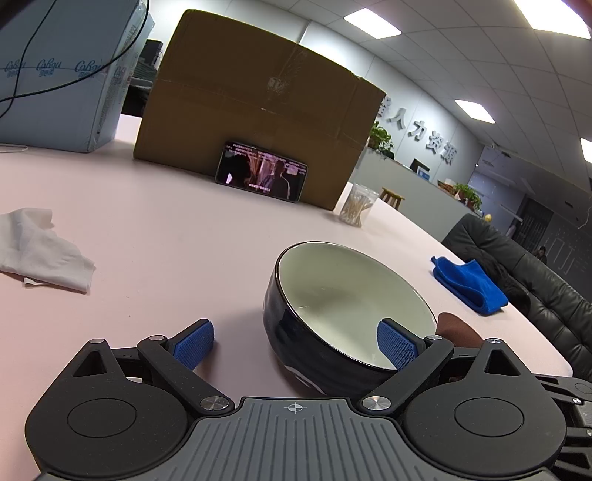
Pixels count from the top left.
Prompt: Estimate the camera's range to the spot at pixel [410, 185].
Response: 3.22 m.

Prompt: Are the camera and the spot at pixel [451, 106] separated by more than 10 m?
Response: No.

Prompt: Estimate depth: the spot at pixel [532, 288].
Response: 1.33 m.

Prompt: So is the spot at pixel [191, 101] further from the camera than 0.9 m, would you say?
Response: No.

